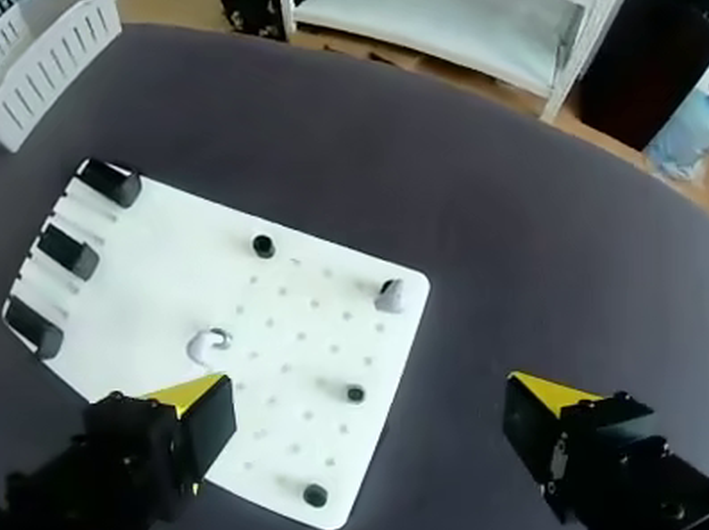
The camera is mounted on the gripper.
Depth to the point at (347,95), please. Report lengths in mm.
Around 289 mm.
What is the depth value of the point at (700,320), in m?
Maybe 0.212 m.
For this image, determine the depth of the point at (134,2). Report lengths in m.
Its depth is about 1.721 m.
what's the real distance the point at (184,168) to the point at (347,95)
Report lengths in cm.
14.3 cm
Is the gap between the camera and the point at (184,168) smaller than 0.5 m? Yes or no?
Yes
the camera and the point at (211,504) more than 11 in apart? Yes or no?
No
